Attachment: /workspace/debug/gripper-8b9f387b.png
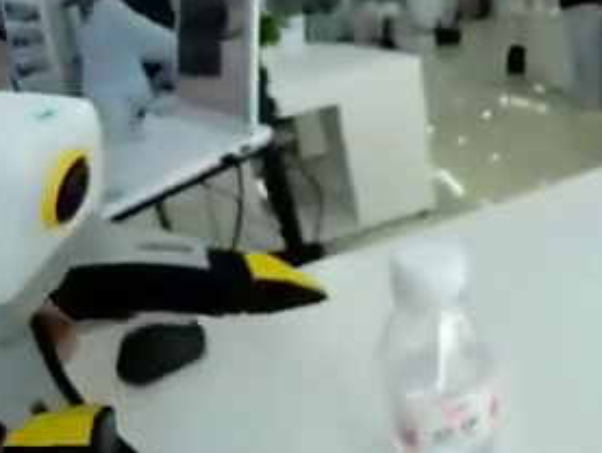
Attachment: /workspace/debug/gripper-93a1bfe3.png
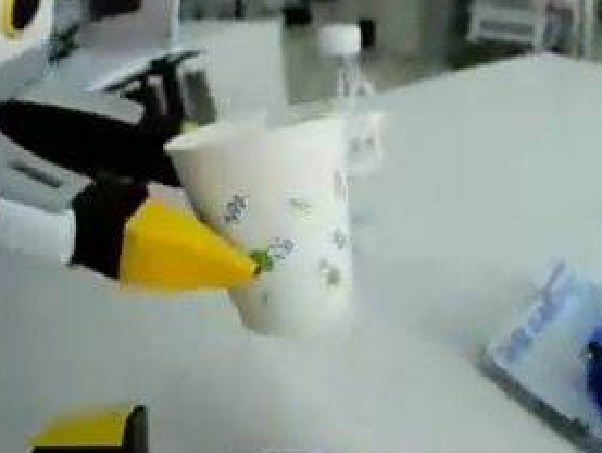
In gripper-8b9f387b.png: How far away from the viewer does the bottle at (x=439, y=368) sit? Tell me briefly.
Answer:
The depth at the bottle at (x=439, y=368) is 19.1 centimetres.
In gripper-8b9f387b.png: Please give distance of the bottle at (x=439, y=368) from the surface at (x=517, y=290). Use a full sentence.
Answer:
The straight-line distance between the bottle at (x=439, y=368) and the surface at (x=517, y=290) is 25.6 centimetres.
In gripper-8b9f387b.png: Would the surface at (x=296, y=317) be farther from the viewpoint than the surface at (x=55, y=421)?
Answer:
Yes.
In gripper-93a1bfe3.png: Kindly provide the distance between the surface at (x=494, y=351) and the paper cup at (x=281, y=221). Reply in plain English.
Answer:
Straight-line distance, the surface at (x=494, y=351) to the paper cup at (x=281, y=221): 16.5 centimetres.
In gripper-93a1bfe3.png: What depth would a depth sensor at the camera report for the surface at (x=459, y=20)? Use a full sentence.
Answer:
The image puts the surface at (x=459, y=20) at a depth of 295.4 centimetres.
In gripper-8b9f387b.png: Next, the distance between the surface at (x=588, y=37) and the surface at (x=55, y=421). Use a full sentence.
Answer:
The Euclidean distance from the surface at (x=588, y=37) to the surface at (x=55, y=421) measures 339.3 centimetres.
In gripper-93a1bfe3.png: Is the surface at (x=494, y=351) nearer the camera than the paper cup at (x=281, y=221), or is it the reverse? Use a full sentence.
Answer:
Between the paper cup at (x=281, y=221) and the surface at (x=494, y=351), the nearer to the camera turns out to be the paper cup at (x=281, y=221).
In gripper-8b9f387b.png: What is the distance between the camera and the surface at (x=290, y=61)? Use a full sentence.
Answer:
The camera sees the surface at (x=290, y=61) at a depth of 243.6 centimetres.
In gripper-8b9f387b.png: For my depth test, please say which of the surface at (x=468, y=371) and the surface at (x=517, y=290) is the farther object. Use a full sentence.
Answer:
Given the surface at (x=468, y=371) and the surface at (x=517, y=290), the farther one from the lens is the surface at (x=517, y=290).
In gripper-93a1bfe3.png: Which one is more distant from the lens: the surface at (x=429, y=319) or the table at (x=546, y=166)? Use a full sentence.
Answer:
Checking the surface at (x=429, y=319) against the table at (x=546, y=166), the farther from the camera turns out to be the table at (x=546, y=166).
